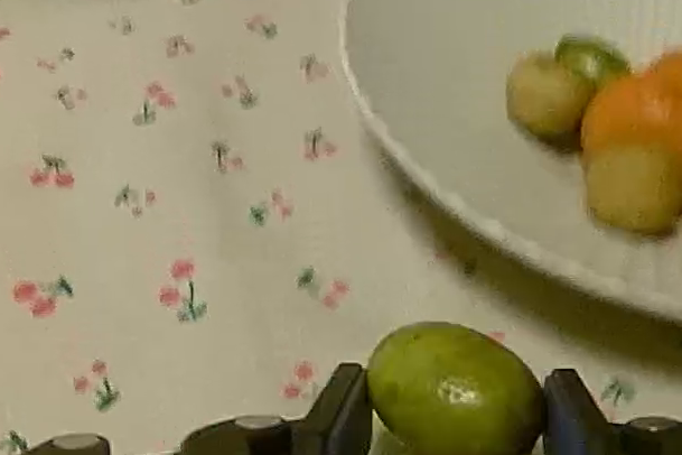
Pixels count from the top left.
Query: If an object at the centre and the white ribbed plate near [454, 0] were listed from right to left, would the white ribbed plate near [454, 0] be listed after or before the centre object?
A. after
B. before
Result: B
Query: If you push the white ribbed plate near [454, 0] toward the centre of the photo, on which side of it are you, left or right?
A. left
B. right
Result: B
